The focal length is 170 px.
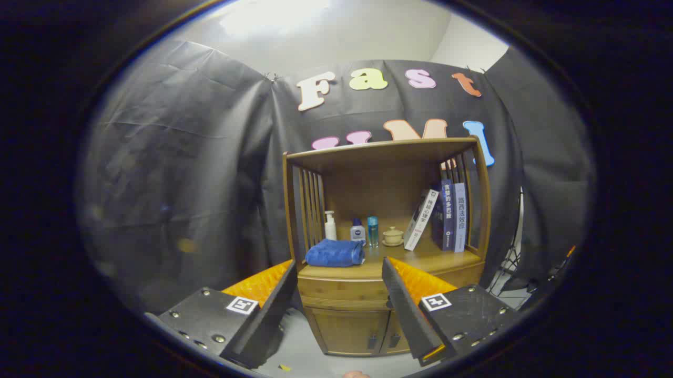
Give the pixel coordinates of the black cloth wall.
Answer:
(184, 174)

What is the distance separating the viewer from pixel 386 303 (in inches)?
14.64

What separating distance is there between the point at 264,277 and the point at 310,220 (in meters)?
0.53

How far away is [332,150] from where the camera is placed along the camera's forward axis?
43.4 centimetres

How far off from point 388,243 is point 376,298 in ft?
0.95

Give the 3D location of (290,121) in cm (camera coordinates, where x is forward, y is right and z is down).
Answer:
(90.1, -29.1, -50.5)

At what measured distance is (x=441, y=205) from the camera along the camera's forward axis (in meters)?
0.50

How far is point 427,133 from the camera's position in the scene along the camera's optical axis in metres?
0.75

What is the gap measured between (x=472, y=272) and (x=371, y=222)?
1.436ft

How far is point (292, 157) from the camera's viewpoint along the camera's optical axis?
45.5 centimetres

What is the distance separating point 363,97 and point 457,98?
1.960 feet

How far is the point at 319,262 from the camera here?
48.4 cm

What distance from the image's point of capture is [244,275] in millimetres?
632

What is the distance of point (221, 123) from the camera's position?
0.61 m

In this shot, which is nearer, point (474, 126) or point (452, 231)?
point (452, 231)

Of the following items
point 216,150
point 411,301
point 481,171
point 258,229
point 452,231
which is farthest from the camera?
point 258,229

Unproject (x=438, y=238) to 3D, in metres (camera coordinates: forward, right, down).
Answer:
(0.532, 0.357, 0.175)

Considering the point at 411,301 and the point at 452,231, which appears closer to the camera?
the point at 411,301
